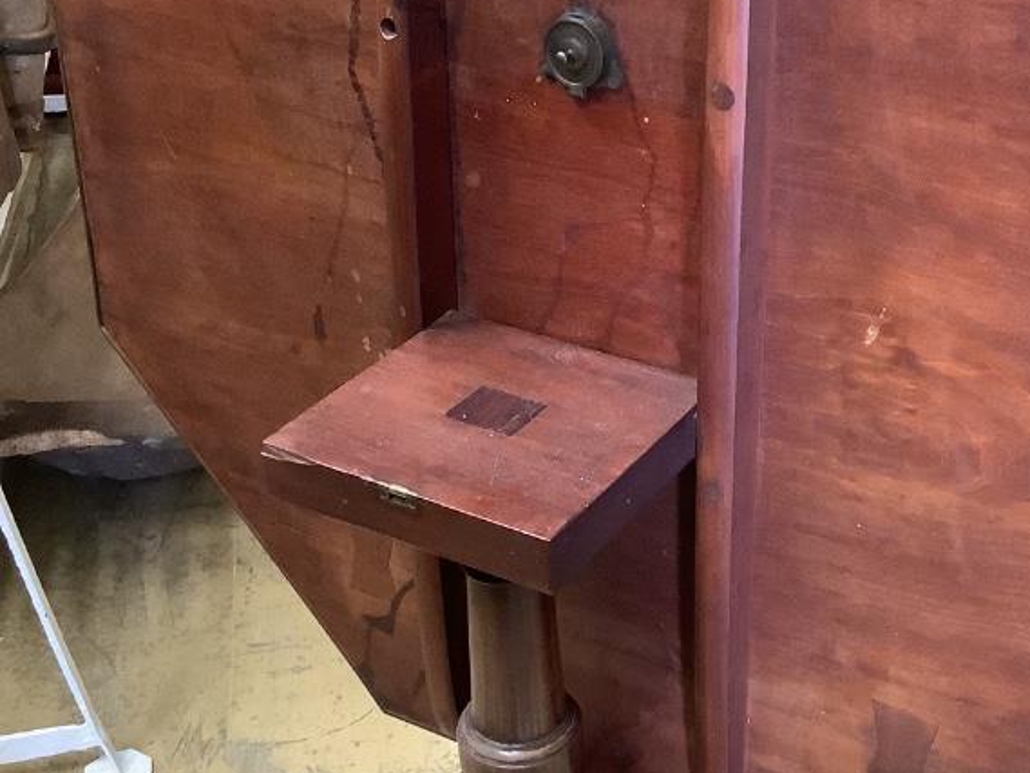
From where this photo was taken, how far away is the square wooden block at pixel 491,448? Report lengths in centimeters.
150.4 cm.
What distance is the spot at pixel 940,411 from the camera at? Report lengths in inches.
60.1 in.
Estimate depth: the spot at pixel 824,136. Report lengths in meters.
1.483 m.
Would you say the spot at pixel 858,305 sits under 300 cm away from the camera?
Yes.
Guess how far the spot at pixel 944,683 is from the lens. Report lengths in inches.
63.4 in.
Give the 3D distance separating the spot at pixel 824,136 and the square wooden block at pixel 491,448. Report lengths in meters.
0.296 m.
